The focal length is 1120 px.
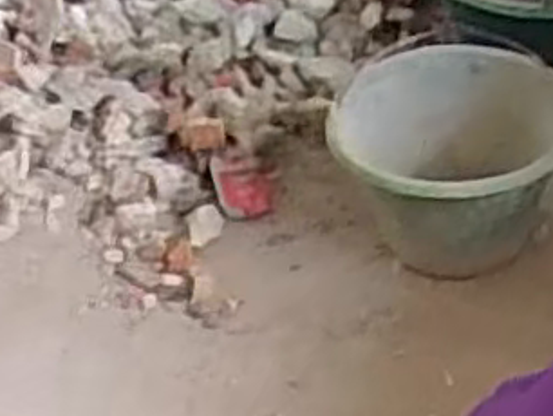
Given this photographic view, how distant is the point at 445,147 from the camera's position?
1296 mm

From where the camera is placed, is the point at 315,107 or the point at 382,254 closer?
the point at 382,254

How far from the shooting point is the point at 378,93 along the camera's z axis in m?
1.27

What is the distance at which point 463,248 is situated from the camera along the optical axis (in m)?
1.23

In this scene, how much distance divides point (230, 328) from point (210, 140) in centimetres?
28.7

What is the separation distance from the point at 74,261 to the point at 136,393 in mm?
226

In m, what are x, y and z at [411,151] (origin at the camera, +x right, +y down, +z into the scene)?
(0.155, -0.066, 1.292)

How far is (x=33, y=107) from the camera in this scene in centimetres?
154.4

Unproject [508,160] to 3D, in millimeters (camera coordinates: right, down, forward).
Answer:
(273, -57, 1306)

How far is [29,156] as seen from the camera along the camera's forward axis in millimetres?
1480

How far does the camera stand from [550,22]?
1337 millimetres

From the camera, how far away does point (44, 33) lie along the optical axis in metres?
1.66

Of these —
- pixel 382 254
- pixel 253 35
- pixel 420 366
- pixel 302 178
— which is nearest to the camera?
pixel 420 366

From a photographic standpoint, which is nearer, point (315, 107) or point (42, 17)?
point (315, 107)

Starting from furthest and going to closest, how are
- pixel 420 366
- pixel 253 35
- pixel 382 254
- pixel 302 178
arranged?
1. pixel 253 35
2. pixel 302 178
3. pixel 382 254
4. pixel 420 366

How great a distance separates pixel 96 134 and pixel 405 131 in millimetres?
436

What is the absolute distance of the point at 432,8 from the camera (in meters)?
1.58

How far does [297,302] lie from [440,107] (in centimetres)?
27.7

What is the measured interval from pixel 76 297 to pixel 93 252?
0.07 metres

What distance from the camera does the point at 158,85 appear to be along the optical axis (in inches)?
60.46

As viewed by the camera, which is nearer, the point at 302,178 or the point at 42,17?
the point at 302,178

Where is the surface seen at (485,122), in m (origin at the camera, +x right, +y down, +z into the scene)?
(0.240, -0.099, 1.285)

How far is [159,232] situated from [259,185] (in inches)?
5.35
